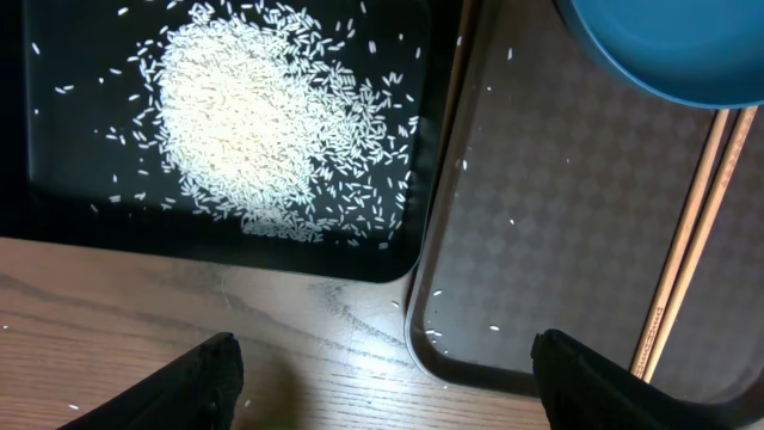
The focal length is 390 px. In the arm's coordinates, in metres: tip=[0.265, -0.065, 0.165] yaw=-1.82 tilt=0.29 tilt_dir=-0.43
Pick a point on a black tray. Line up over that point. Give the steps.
Black tray: at (60, 161)
Where the gripper would land: (369, 221)
Offset right in the picture: about -0.202 m
Offset up in the picture: about 0.038 m
Picture right, in the arm's axes = (cos(yaw), sin(yaw)) = (cos(-1.82), sin(-1.82)) = (-0.247, -0.969)
Picture up, in the arm's axes = (-sin(yaw), cos(yaw)) = (0.969, -0.247)
Move = offset right * picture right + offset up * picture up = -0.202 * (-0.247, -0.969) + 0.038 * (0.969, -0.247) = (0.087, 0.186) m
New position = tip + move = (0.265, -0.065) + (0.087, 0.186) = (0.352, 0.121) m
Distance to move = sqrt(0.087^2 + 0.186^2) = 0.205 m
Lined up before moving (within 0.02 m)? 0.205 >= 0.02, so no
